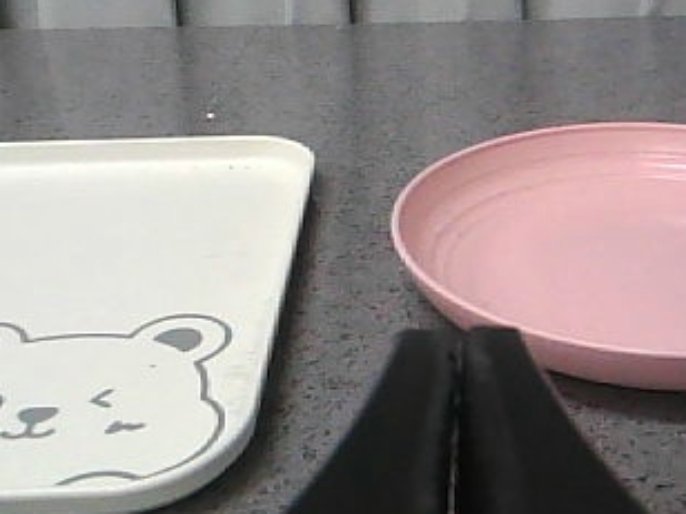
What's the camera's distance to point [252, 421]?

33.1 centimeters

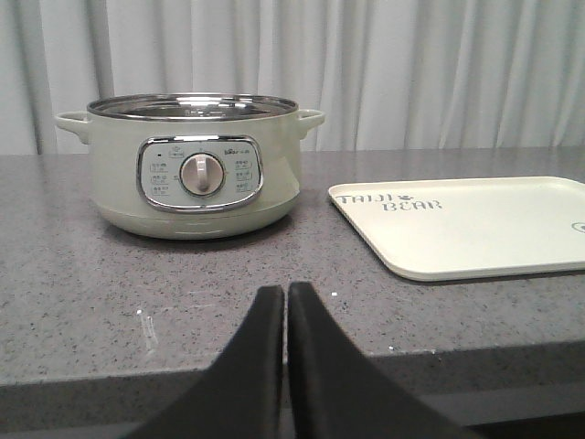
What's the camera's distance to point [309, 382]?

7.6 centimeters

